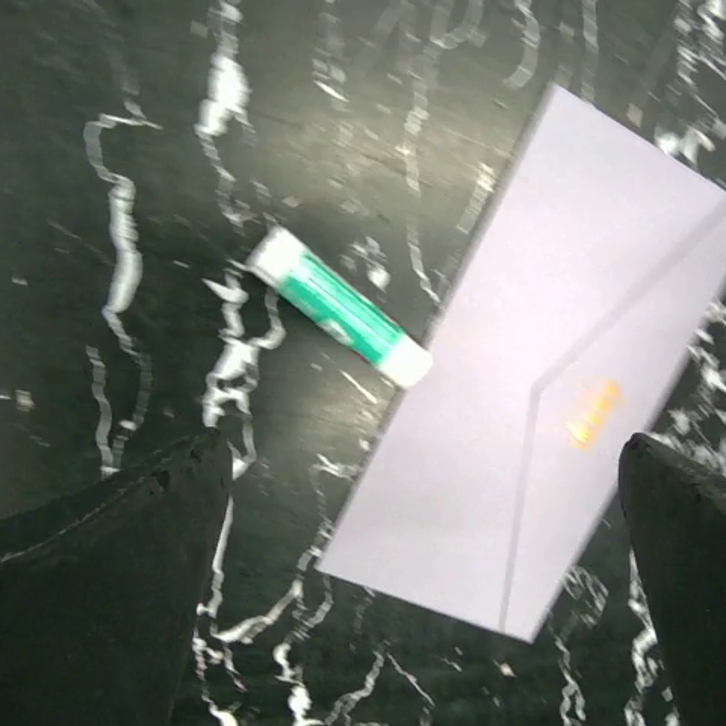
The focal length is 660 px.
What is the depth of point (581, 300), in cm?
27.4
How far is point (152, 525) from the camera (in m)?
0.109
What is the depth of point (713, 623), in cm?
10.1
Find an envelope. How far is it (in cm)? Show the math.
Location: (616, 235)
Edge pixels: (419, 604), (658, 150)
Size in pixels = sqrt((658 - 419)^2 + (604 - 150)^2) = 513 px
Actual size: about 22.0 cm
Depth = focal length * actual size / size in pixels = 660 * 22.0 / 513 = 28.3 cm
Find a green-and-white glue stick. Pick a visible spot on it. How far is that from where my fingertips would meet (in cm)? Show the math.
Where the fingertips would meet: at (422, 447), depth: about 14.9 cm
Green-and-white glue stick: at (286, 265), depth: about 23.0 cm
Forward = object depth - fingertip depth = 23.0 - 14.9 = 8.1 cm
Right of the fingertips: about -4.9 cm
Down from the fingertips: about -5.4 cm
Total distance = sqrt(forward^2 + right^2 + down^2) = sqrt(8.1^2 + (-4.9)^2 + (-5.4)^2) = 10.9 cm
